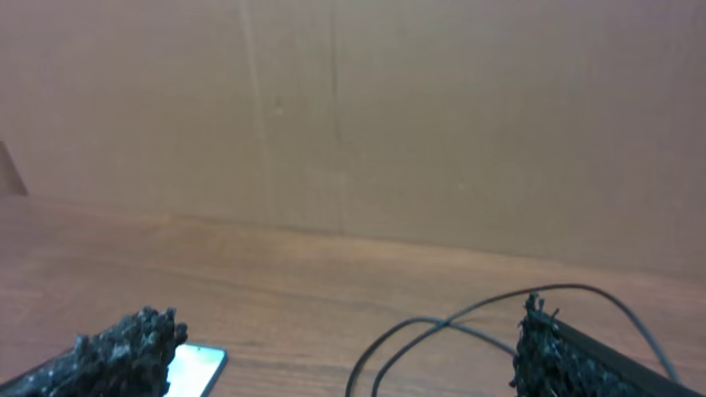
For the tool to point directly at the phone, does it move up or down in the camera picture? Answer: down
Given the gripper's current pointing direction, how far ahead of the fingertips is the phone? Report lengths in inches. A rough figure will do. Digits only. Answer: 9
The phone is to the right of the end effector, true? Answer: no
